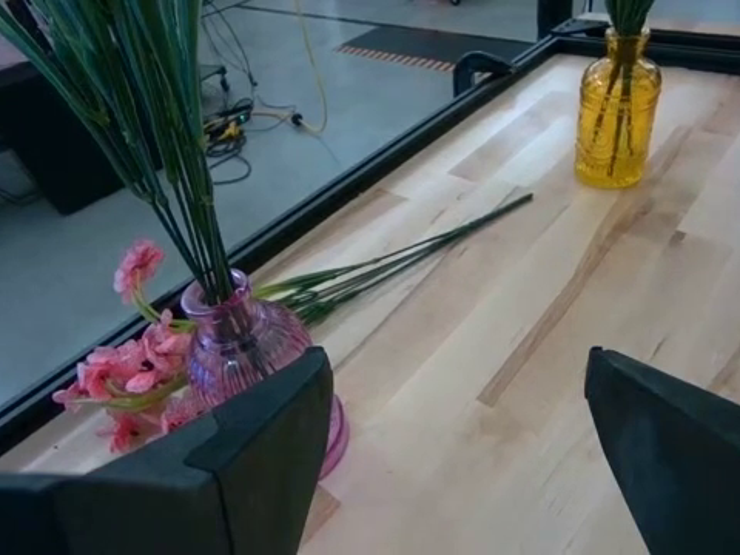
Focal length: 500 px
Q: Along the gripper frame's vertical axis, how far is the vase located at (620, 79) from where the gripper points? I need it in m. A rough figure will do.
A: The gripper should go 0.07 m up.
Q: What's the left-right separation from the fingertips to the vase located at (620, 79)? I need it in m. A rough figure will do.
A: 0.16 m right, roughly.
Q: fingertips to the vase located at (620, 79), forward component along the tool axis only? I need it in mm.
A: Still 344 mm.
